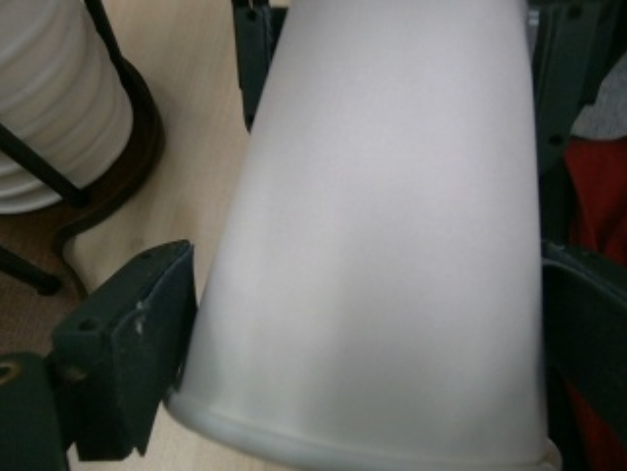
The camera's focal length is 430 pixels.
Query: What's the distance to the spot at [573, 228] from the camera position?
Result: 0.257 meters
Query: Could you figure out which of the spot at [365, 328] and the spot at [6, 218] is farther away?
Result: the spot at [6, 218]
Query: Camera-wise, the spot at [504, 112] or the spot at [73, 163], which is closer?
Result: the spot at [504, 112]
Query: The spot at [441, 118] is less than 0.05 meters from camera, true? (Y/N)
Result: N
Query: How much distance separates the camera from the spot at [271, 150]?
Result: 0.084 meters
